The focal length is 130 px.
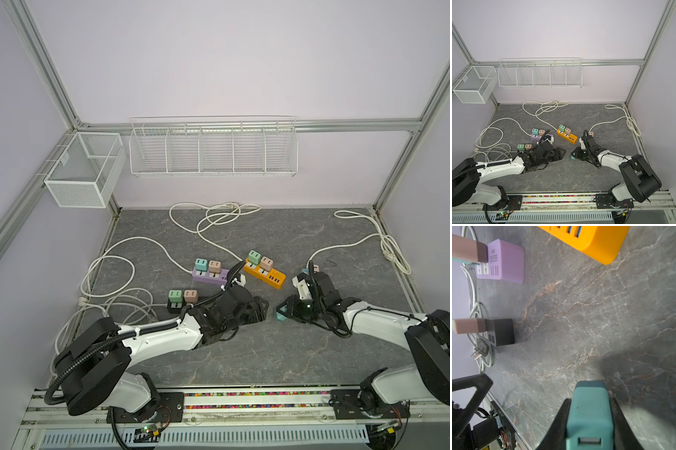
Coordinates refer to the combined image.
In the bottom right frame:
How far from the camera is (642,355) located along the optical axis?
3.34 inches

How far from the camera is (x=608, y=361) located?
10.9cm

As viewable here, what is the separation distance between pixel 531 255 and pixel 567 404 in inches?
7.30

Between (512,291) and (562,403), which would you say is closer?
(562,403)

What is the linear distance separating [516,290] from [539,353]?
0.389ft

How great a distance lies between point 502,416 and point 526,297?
14.77 inches

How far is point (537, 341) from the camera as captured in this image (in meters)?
0.21

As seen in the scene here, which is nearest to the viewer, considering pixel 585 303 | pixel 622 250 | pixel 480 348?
pixel 622 250

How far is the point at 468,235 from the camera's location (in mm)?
470

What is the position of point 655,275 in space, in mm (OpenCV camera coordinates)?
(59, -38, 71)

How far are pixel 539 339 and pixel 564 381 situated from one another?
7.1 cm

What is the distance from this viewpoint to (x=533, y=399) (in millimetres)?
248

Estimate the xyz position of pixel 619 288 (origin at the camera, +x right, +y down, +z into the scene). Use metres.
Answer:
(0.044, -0.037, 0.092)

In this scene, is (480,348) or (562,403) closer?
(562,403)

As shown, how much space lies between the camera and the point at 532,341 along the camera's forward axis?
0.22 meters

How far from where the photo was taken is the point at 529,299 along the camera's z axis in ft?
0.69

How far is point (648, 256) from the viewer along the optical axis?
7.3cm
